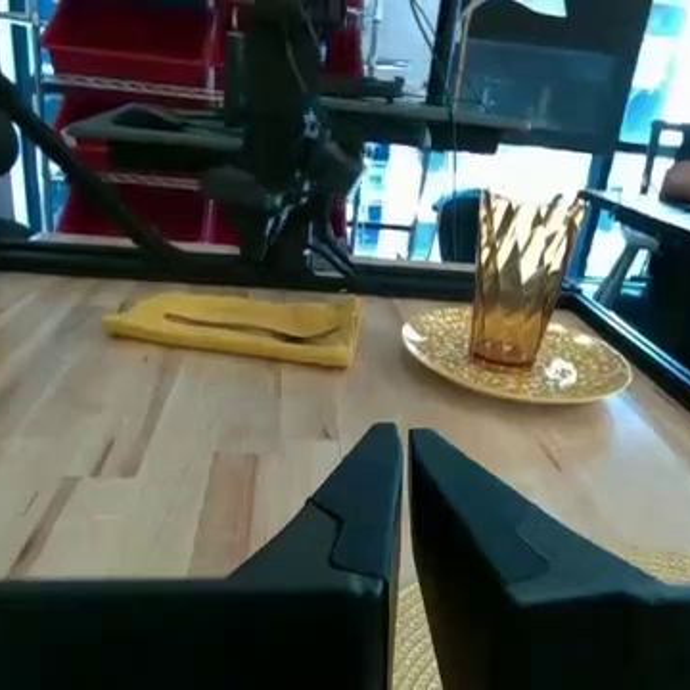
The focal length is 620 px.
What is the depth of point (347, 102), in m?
0.993
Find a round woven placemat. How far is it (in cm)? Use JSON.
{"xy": [677, 568], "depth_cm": 35.3}
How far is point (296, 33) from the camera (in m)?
0.426
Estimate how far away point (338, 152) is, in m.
0.534
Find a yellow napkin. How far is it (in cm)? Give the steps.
Location: (294, 317)
Edge pixels: (106, 327), (357, 332)
Span in the image = √((357 − 106)² + (332 − 327)²) = 251 px
Real span ≈ 23.4 cm
Distance = focal length × real span / span in the image = 620 × 23.4 / 251 = 57.8 cm
